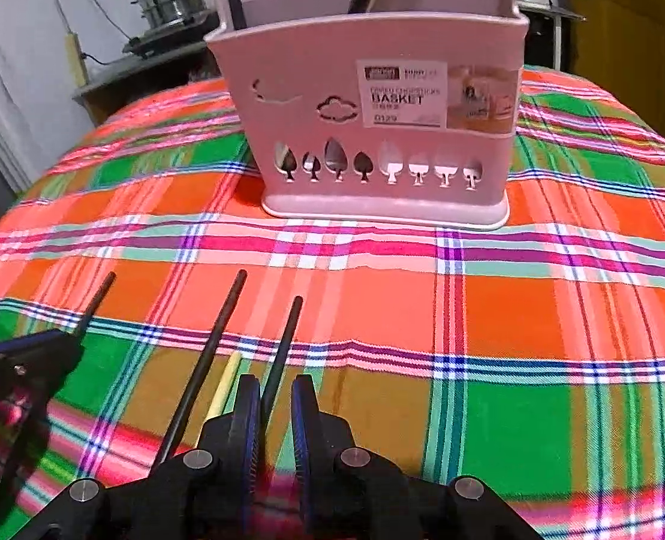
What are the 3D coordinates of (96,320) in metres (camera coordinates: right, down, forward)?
(-0.129, 0.027, 0.173)

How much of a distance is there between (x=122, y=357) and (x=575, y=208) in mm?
262

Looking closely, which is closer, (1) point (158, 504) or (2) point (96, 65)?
(1) point (158, 504)

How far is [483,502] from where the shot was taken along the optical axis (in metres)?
0.065

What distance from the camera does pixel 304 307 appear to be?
16.1cm

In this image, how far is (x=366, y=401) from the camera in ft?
0.420

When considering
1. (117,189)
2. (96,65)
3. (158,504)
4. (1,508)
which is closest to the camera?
(158,504)

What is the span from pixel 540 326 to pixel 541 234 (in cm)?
5.9

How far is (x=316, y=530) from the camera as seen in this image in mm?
65

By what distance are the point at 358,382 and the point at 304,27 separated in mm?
142

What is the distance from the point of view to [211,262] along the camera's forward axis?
0.189m

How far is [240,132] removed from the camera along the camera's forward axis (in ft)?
0.924

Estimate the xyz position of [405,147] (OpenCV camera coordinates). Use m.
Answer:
(0.036, -0.058, 0.166)

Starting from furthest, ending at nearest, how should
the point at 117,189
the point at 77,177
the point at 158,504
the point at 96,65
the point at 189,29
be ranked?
1. the point at 96,65
2. the point at 189,29
3. the point at 77,177
4. the point at 117,189
5. the point at 158,504

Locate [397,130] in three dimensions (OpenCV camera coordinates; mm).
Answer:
(31, -64, 160)

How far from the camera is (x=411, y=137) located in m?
0.161

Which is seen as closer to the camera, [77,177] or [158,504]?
[158,504]

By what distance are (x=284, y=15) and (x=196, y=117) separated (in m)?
0.230

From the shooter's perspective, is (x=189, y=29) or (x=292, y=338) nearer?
(x=292, y=338)

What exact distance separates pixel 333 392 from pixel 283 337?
0.110 feet

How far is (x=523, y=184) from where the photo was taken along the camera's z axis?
0.202 meters

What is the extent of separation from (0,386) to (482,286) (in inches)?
8.26

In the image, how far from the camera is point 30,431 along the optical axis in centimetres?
12.6
